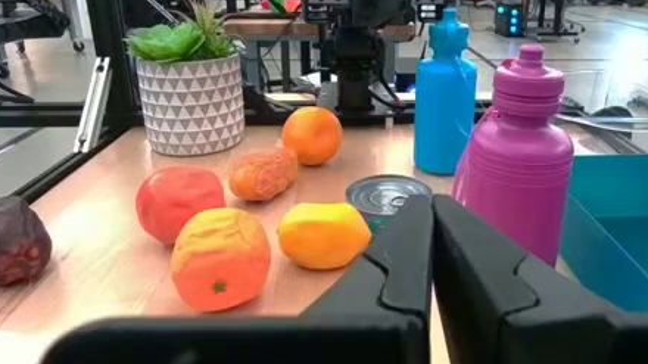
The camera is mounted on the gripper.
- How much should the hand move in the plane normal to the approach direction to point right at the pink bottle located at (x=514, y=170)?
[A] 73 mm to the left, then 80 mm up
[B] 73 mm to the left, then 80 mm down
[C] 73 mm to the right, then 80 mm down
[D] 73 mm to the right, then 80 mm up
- [C]
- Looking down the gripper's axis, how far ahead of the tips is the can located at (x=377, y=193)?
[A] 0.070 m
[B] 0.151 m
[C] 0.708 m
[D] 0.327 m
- [D]
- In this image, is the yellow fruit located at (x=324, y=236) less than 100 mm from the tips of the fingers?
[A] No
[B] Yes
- [A]
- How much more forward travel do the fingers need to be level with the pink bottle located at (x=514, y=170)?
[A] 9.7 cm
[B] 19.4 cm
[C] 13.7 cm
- [B]
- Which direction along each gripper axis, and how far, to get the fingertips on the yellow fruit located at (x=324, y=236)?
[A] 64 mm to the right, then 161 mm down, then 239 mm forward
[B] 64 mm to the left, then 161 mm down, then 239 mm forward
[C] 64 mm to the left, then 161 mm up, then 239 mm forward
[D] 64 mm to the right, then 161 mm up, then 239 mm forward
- [B]
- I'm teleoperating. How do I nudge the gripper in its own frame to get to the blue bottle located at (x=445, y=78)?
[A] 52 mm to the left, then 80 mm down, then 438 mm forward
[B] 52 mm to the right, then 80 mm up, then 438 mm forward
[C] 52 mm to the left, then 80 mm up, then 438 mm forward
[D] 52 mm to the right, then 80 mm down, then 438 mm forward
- [D]
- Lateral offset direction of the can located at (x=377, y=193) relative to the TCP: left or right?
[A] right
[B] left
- [B]
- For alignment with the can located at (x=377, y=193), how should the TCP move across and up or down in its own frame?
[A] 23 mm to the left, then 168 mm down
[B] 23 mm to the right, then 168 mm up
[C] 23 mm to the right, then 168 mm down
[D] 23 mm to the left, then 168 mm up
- [A]
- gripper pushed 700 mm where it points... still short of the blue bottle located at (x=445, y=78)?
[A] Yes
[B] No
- [B]
